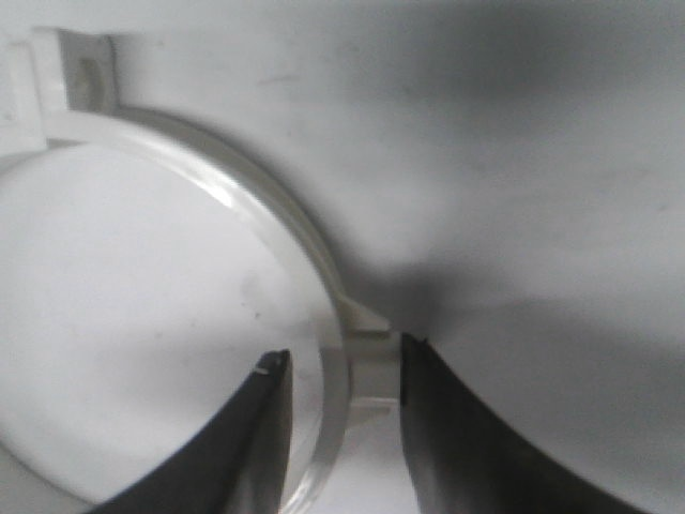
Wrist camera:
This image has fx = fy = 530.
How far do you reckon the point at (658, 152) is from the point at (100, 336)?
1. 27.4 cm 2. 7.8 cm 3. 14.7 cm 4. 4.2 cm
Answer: 3
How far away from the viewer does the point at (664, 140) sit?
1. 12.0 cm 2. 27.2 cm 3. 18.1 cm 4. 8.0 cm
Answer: 1
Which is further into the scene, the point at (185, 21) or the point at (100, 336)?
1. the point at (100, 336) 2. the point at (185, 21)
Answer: 1
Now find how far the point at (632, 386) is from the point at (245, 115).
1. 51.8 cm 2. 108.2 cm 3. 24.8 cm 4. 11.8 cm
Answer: 4
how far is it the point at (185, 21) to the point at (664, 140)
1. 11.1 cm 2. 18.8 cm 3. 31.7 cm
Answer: 1
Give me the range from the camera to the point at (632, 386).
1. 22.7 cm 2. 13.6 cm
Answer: 2
